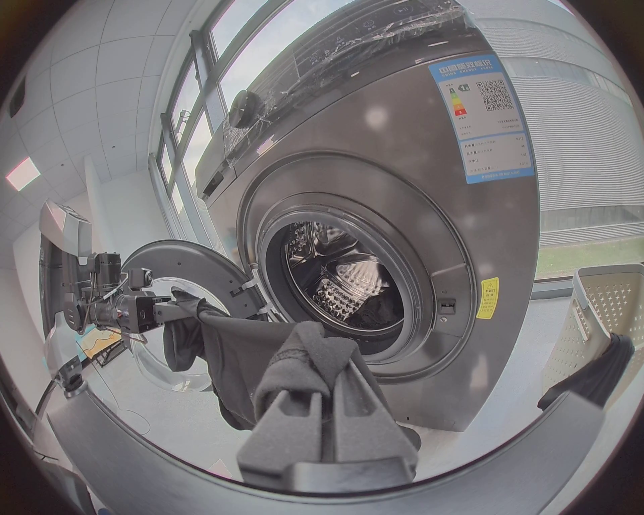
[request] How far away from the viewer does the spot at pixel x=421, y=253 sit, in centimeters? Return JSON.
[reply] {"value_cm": 17.1}
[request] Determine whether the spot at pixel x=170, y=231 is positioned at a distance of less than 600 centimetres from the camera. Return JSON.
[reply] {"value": true}
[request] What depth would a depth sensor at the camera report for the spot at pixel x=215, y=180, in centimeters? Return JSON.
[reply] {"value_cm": 30.6}
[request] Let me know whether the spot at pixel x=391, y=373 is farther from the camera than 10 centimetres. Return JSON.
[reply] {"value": true}
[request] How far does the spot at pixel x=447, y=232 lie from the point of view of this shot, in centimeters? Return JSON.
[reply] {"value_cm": 14.2}
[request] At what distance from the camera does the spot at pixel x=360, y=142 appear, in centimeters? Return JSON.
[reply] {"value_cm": 14.8}
